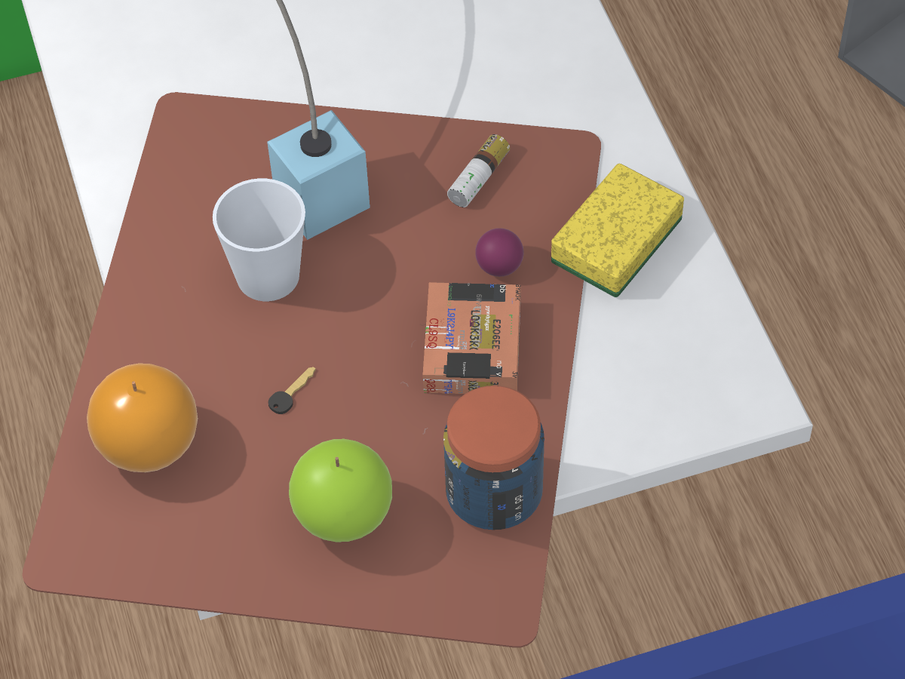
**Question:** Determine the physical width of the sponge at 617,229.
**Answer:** 0.07m

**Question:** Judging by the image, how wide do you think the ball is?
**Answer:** 0.04m

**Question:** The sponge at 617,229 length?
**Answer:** 0.11m

